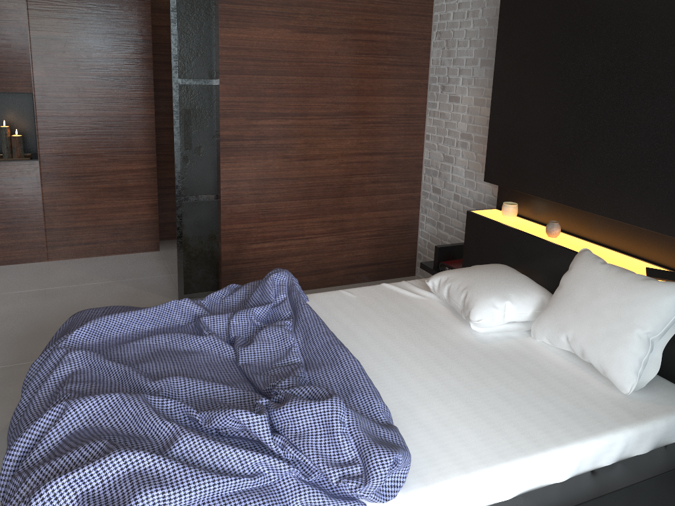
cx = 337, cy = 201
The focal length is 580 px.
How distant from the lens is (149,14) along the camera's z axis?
176 inches

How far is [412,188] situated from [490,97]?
100 centimetres

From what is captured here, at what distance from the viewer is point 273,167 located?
12.6 ft

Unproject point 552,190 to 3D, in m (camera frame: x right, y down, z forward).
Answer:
(1.08, -0.05, 2.92)

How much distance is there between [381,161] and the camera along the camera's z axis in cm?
417

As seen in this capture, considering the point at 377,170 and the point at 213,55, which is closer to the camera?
the point at 213,55

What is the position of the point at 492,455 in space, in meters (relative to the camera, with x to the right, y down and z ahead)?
(0.47, 0.76, 1.75)

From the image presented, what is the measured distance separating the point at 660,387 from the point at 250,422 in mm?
1566

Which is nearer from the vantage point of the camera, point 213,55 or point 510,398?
point 510,398

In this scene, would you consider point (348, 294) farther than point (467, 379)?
Yes

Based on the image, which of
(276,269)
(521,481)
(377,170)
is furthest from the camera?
(377,170)

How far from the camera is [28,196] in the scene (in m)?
4.39

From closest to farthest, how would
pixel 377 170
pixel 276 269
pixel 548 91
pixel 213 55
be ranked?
pixel 276 269 < pixel 548 91 < pixel 213 55 < pixel 377 170

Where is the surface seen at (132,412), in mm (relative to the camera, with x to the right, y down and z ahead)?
(-559, 578, 1590)

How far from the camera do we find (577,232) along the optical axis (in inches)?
115

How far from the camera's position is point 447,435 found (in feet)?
6.03

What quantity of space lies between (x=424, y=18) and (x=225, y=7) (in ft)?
4.62

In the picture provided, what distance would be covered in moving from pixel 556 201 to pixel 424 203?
1.51 metres

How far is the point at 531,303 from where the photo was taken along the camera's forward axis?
8.45 feet

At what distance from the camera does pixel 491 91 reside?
3573 millimetres

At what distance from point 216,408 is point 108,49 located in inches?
140

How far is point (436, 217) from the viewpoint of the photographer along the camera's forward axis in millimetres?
4200

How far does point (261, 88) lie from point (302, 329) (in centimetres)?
196
